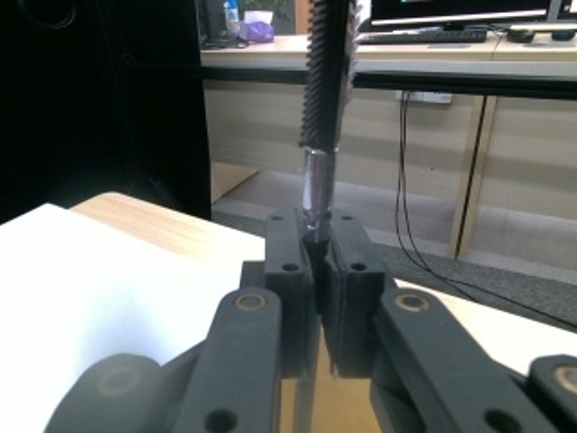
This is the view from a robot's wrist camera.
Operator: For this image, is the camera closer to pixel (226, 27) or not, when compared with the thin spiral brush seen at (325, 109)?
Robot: No
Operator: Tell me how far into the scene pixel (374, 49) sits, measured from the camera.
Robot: 1.306m
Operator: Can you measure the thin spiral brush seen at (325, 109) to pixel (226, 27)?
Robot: 2.113m
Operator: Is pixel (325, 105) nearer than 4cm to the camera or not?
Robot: No
